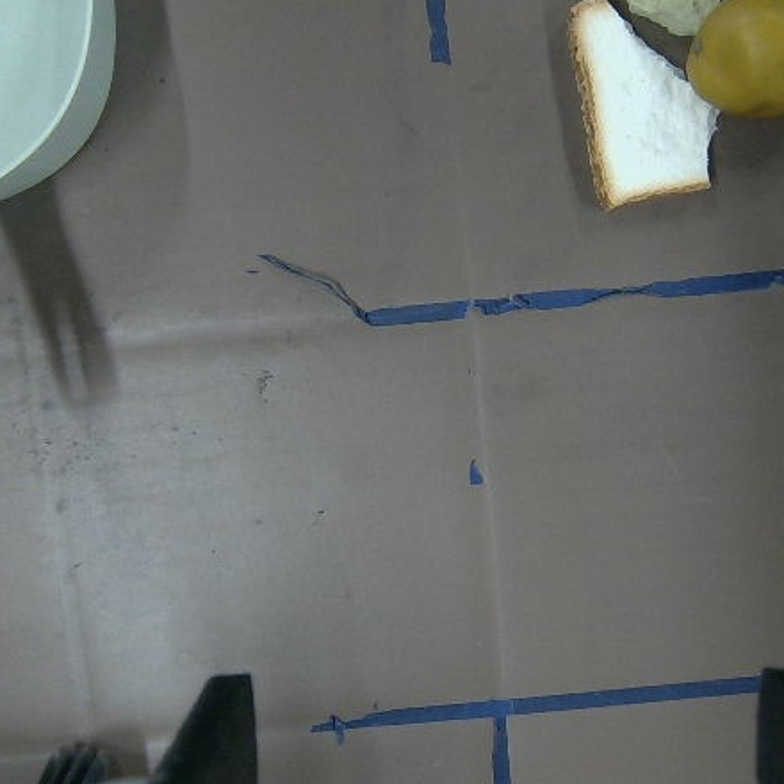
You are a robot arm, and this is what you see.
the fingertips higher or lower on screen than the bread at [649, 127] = lower
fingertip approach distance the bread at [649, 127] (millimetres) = 302
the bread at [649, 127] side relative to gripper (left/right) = right
